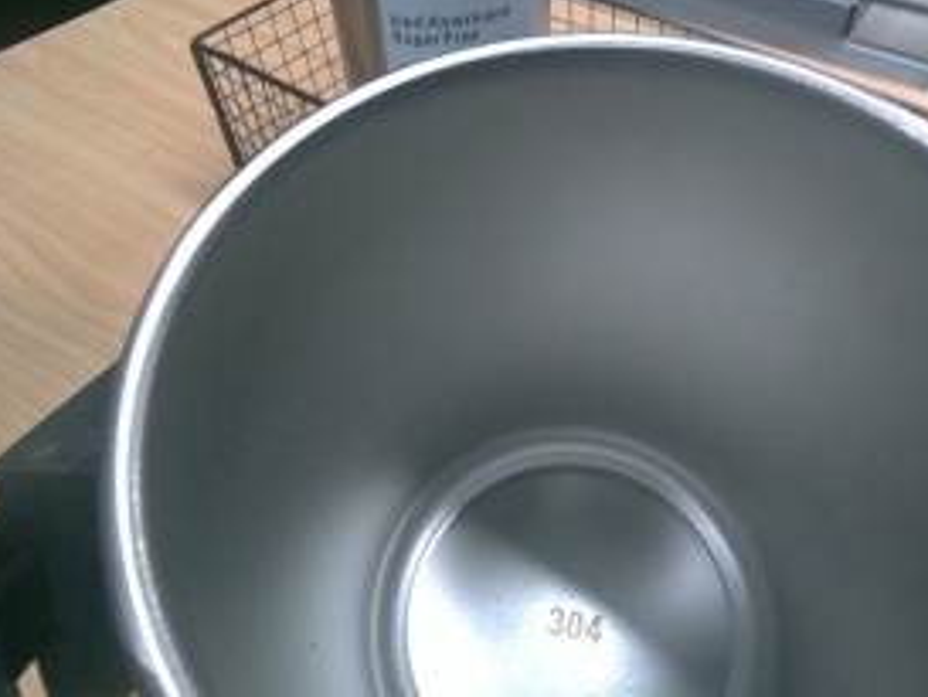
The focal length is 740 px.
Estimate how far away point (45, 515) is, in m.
0.063
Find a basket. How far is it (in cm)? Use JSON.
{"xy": [294, 59], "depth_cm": 47.5}
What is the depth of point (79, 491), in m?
0.062
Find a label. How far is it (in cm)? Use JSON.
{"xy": [453, 8], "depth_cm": 25.6}
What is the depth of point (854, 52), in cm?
169.1
